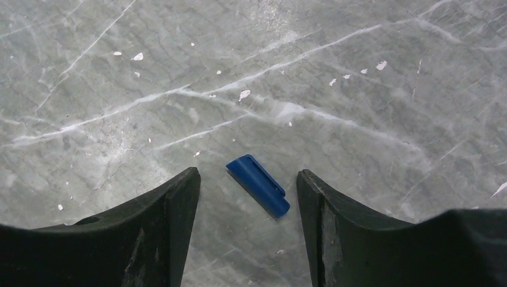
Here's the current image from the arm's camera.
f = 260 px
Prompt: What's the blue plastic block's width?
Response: Around 16 mm.

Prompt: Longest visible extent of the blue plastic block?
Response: Around 42 mm.

